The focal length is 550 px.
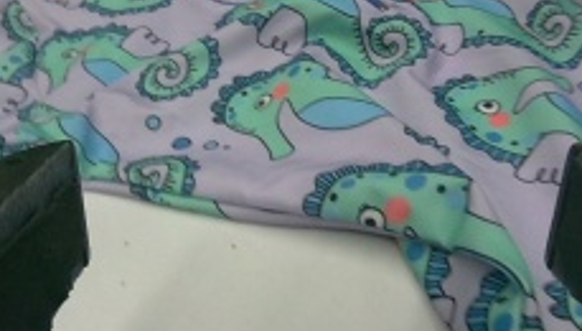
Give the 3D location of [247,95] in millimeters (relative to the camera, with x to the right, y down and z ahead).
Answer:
(-20, -31, 249)

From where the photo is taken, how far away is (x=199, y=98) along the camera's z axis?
0.804 ft

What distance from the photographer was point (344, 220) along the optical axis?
18.1 cm

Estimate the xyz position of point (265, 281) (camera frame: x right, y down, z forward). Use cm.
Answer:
(-0.8, 3.8, 17.8)

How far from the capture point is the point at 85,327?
172mm

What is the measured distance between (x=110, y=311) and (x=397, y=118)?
0.120 metres

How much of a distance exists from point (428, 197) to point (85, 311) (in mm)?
116

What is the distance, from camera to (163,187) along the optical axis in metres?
0.208

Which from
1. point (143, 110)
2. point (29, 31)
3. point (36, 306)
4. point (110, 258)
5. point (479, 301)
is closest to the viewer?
point (36, 306)

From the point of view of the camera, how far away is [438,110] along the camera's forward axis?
0.219 meters

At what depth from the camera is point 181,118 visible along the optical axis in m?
0.240

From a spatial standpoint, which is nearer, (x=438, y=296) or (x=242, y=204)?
(x=438, y=296)

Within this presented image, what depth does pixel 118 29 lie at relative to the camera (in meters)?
0.296

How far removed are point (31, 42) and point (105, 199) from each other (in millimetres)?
139

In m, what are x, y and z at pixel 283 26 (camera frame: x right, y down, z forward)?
(-0.004, -0.065, 0.262)

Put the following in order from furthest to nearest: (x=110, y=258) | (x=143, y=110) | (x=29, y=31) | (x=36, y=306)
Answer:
(x=29, y=31) > (x=143, y=110) > (x=110, y=258) > (x=36, y=306)

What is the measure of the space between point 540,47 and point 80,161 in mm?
202

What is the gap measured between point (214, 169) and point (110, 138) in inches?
2.10

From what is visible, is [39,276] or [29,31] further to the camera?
[29,31]

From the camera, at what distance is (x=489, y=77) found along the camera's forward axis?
23.9cm

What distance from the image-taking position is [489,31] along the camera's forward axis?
0.843ft

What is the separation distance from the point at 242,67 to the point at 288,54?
22 mm

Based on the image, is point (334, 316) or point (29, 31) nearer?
point (334, 316)
